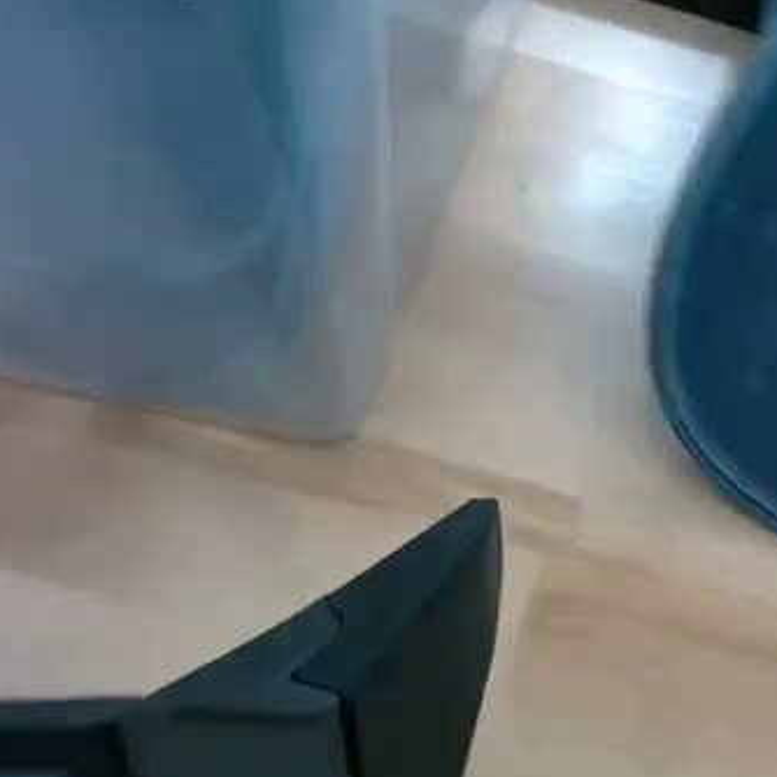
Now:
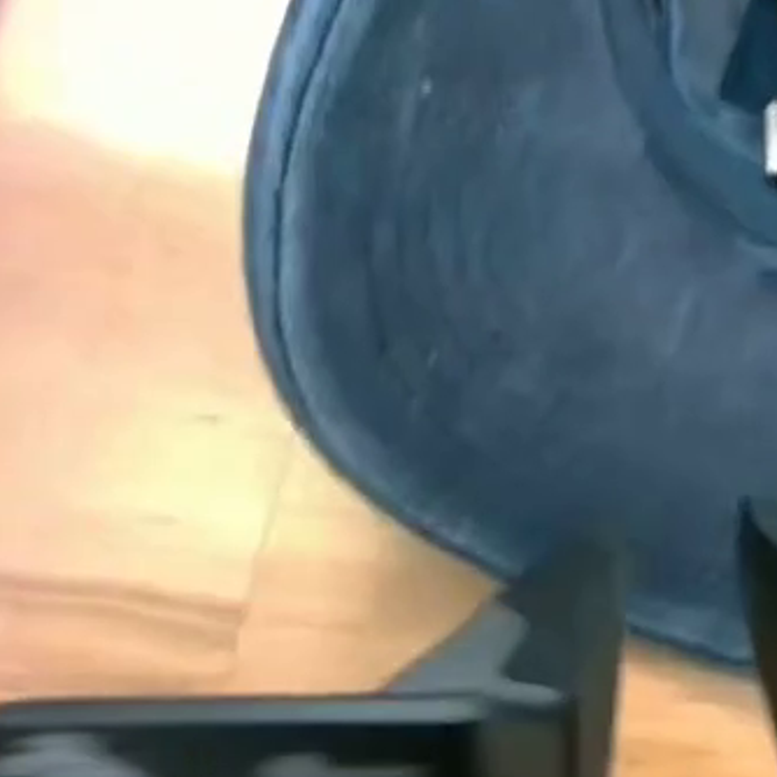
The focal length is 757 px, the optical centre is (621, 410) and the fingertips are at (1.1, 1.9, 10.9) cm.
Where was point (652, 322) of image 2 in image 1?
out of view
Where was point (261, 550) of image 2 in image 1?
[590, 469]
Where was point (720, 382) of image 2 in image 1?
out of view
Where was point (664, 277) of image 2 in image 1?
out of view
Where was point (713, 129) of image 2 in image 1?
out of view
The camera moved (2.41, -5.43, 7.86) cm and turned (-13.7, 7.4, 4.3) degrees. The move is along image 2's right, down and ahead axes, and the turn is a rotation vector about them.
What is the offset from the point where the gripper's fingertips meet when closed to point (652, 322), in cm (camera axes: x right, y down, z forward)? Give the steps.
Match in image 1: out of view, so can't triangulate
Depth by eye: about 13.2 cm
Right of the camera = (x - centre x) * depth / focal length = (652 - 621) * 13.2 / 757 = 0.5 cm
Down from the camera = (y - centre y) * depth / focal length = (322 - 410) * 13.2 / 757 = -1.5 cm
Offset = (right, down, depth) - fingertips = (0.5, -1.5, 13.2) - (1.1, 1.9, 10.9) = (-0.6, -3.4, 2.3) cm
Is that point where the fingertips would close? no
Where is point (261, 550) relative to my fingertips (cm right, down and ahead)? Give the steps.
Match in image 1: (590, 469)
Lens distortion: small
With the camera's turn undone = (590, 469) rotated by (13.7, -7.4, -4.3) degrees = (488, 292)
Shift in y = 292 - 550 = -258 px
Pixels from centre = 292 - 410 = -118 px
Depth = (focal length * move down - pixels from centre * move ahead) / shift = (757 * (-5.43) - (-118) * 7.86) / (-258) = (-4110.51 - (-927.48)) / (-258) = -3183.03 / (-258) = 12.3 cm
Right of the camera = (x - centre x) * depth / focal length = (261 - 621) * 12.3 / 757 = -5.8 cm
Down from the camera = (y - centre y) * depth / focal length = (550 - 410) * 12.3 / 757 = 2.3 cm
Offset = (right, down, depth) - fingertips = (-5.8, 2.3, 12.3) - (1.1, 1.9, 10.9) = (-6.9, 0.4, 1.4) cm
Is that point where the fingertips would close? no
